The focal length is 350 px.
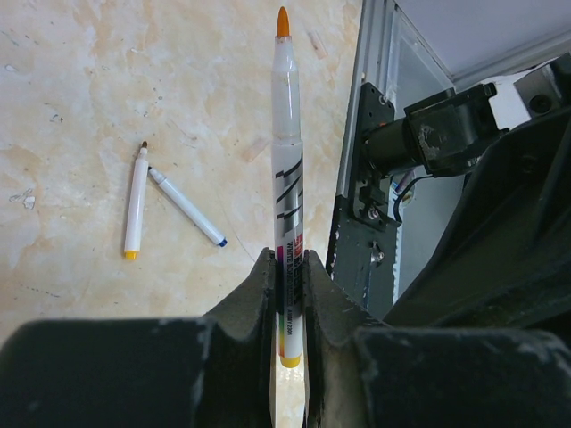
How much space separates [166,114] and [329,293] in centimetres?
23.5

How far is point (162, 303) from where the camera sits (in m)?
0.254

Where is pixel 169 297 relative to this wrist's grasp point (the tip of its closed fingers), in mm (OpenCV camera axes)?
(-91, 42, 108)

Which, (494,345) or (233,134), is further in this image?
(233,134)

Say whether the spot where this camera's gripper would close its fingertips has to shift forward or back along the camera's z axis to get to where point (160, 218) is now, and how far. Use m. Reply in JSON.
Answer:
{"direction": "forward", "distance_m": 0.113}

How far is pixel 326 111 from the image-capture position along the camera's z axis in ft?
1.376

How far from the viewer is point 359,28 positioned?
0.509m

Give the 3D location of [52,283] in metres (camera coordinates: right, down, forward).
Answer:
(-0.145, 0.042, 0.211)

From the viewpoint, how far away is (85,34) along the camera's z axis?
0.806 ft

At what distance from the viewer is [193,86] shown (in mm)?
299

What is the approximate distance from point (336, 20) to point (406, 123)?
18.5cm

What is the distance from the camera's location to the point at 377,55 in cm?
52.2

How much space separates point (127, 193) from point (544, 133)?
0.795 feet

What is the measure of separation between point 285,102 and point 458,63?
2.377ft

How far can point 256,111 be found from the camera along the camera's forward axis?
34.4cm

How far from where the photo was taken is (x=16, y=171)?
20.7cm

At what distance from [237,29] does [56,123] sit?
199mm

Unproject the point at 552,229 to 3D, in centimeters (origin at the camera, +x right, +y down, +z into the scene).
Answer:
(5.8, 0.3, 7.6)

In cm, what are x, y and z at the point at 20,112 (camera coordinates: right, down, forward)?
(-16.7, -6.3, 21.3)

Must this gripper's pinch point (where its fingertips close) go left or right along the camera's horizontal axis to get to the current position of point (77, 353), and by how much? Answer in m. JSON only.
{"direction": "left", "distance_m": 0.021}

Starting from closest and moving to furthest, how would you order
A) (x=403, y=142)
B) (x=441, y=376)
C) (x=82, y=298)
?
1. (x=441, y=376)
2. (x=82, y=298)
3. (x=403, y=142)

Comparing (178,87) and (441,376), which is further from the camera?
(178,87)

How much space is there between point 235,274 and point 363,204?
194 mm

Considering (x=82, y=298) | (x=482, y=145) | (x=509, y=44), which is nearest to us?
(x=82, y=298)

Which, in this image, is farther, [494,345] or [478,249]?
[478,249]

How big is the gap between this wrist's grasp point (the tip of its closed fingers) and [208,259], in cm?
15.2

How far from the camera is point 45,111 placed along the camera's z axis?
222mm
